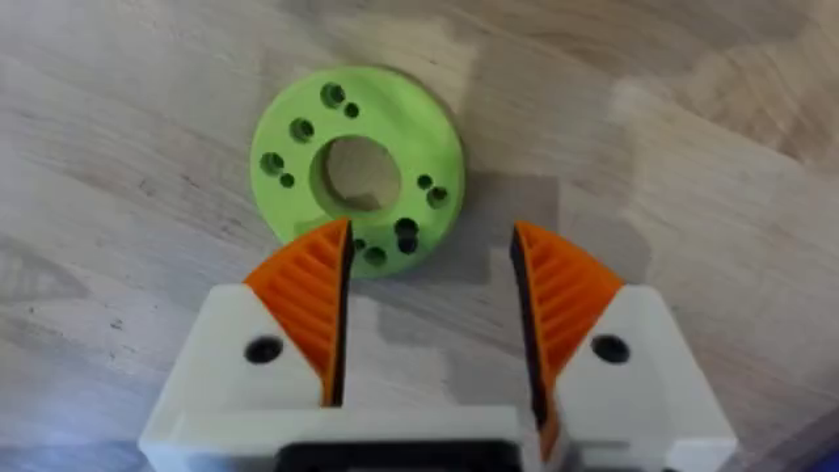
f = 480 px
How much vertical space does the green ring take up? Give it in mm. About 22 millimetres.
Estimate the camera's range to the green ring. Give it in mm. About 191 millimetres.
